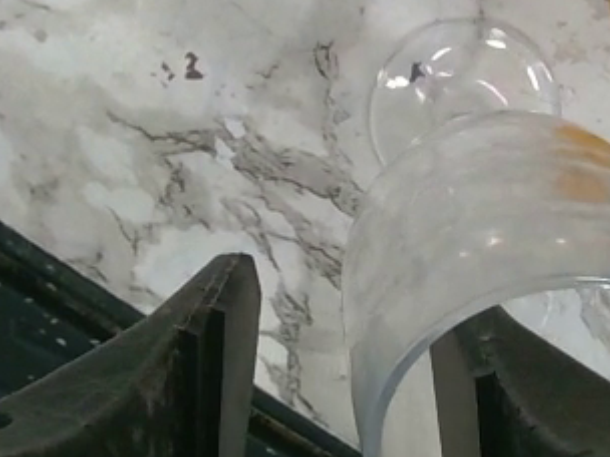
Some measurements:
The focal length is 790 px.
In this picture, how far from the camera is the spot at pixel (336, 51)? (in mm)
about 273mm
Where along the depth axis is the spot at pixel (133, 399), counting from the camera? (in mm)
about 84mm
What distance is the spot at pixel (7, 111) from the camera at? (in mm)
about 290mm
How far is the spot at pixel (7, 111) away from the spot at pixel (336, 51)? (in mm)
about 121mm
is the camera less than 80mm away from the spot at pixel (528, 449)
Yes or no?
yes
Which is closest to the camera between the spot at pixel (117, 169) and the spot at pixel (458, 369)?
the spot at pixel (458, 369)
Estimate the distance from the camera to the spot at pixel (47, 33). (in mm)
about 279mm
